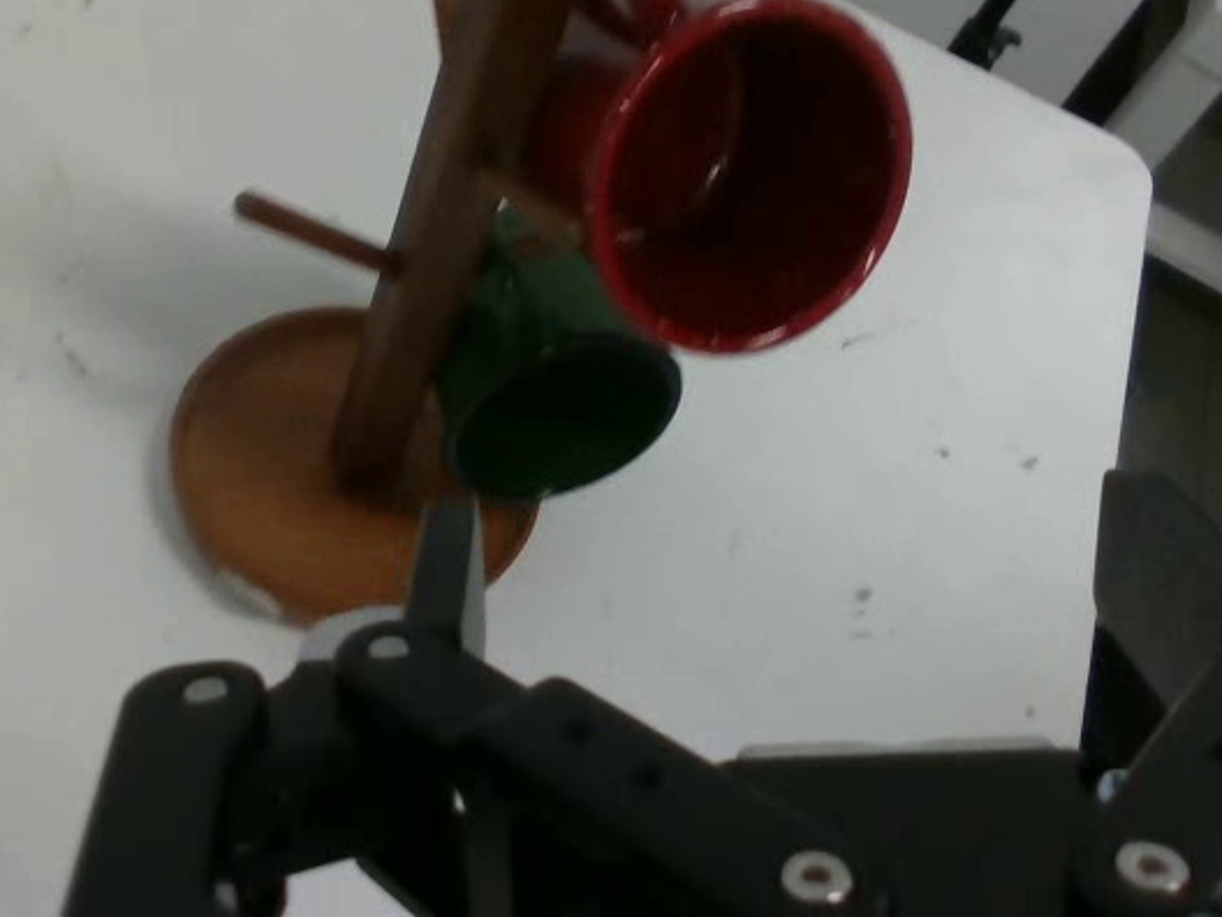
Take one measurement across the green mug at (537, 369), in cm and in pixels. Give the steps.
Real span ≈ 8.5 cm
Edge pixels: (456, 337), (667, 421)
Span in the image = √((667 - 456)² + (421 - 337)²) = 227 px
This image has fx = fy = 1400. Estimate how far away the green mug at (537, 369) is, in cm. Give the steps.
Distance from the camera = focal length · real span / span in the image = 1400 · 8.5 / 227 = 52.4 cm
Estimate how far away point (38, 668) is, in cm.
47.5
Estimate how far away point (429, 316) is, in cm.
46.5
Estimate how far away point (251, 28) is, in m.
0.686
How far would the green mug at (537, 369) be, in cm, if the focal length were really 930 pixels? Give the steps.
Distance from the camera = focal length · real span / span in the image = 930 · 8.5 / 227 = 34.8 cm
